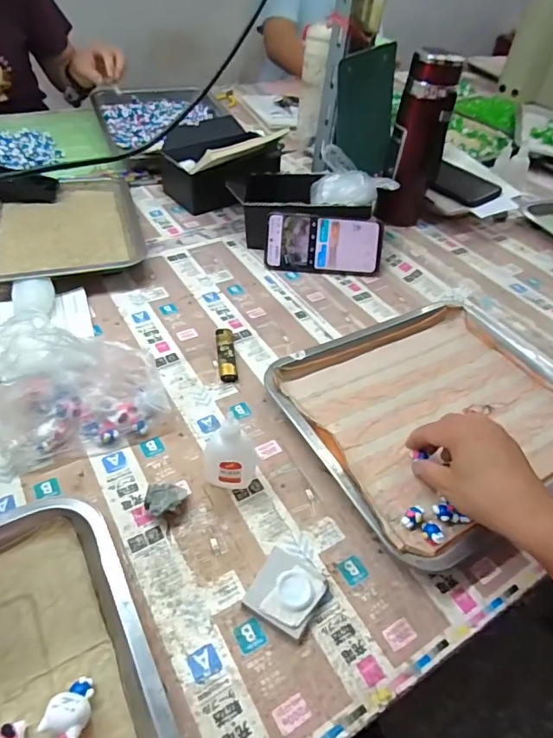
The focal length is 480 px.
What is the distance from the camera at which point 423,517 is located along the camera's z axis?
1.401ft

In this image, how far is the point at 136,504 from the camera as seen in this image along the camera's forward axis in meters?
0.41

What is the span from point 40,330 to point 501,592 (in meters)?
0.45

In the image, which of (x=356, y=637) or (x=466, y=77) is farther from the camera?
(x=466, y=77)

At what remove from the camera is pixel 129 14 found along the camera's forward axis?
215.9 centimetres

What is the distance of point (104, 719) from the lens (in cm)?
30.4

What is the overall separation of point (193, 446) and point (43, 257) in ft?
1.20

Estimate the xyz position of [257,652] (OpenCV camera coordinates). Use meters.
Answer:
(-0.013, 0.200, 0.341)

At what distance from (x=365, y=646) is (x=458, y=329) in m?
0.40

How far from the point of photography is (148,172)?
2.749 feet

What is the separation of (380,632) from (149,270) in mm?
507

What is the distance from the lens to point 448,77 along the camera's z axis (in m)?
0.62

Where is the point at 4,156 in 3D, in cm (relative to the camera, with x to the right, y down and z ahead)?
(-45.6, -35.6, 80.8)

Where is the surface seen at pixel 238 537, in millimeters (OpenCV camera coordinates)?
(-31, 140, 400)

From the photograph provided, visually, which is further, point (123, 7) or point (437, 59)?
point (123, 7)

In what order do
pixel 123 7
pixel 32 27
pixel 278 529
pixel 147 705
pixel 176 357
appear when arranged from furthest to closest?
1. pixel 123 7
2. pixel 32 27
3. pixel 176 357
4. pixel 278 529
5. pixel 147 705

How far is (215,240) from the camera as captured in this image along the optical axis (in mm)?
722

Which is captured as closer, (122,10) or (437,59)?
(437,59)

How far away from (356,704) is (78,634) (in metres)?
0.20

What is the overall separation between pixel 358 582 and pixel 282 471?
0.12 metres

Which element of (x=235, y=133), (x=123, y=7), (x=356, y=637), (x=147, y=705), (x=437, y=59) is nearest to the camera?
(x=147, y=705)

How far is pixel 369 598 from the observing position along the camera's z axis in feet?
1.23

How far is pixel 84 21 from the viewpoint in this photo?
7.034 ft
